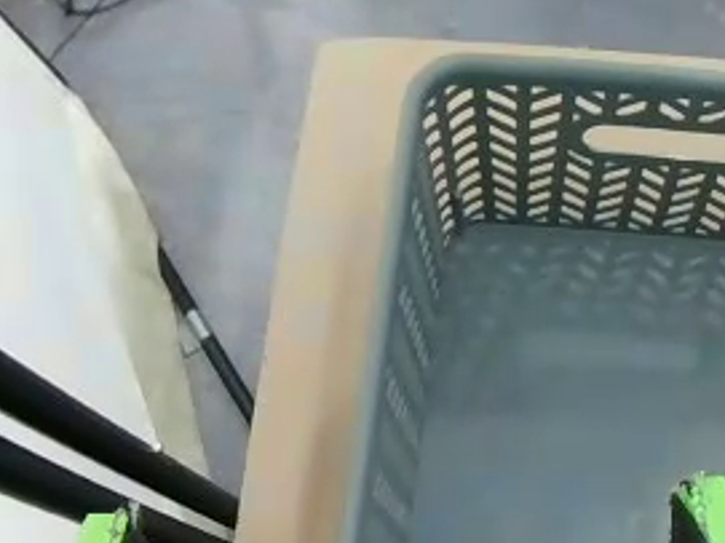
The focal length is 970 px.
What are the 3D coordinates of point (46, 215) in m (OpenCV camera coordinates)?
(-0.428, -0.072, 1.273)

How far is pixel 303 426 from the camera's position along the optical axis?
0.449 m

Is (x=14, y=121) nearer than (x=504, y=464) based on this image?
No

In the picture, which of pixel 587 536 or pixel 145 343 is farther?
pixel 145 343

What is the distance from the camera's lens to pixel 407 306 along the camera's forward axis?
378 mm

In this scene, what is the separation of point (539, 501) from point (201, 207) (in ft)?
3.805

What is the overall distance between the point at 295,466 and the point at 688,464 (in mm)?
179

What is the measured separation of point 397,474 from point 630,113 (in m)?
0.171

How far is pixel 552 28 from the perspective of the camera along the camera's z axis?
1.555 meters

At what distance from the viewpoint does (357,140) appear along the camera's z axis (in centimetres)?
50.4

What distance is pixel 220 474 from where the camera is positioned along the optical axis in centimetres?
135.3

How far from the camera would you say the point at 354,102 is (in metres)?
0.513

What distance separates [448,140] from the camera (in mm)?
401

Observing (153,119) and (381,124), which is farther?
(153,119)

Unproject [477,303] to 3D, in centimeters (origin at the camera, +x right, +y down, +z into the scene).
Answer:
(5.4, 1.5, 45.7)

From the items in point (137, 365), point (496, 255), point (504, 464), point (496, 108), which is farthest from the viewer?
point (137, 365)

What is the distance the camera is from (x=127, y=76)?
64.20 inches

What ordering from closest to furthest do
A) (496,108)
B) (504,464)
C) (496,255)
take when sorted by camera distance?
1. (496,108)
2. (504,464)
3. (496,255)

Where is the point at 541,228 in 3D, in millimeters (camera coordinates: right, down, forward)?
(87, -21, 467)

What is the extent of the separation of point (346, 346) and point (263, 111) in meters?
1.150

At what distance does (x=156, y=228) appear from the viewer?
1506mm

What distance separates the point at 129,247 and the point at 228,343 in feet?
0.694

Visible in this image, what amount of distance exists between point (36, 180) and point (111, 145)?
264mm
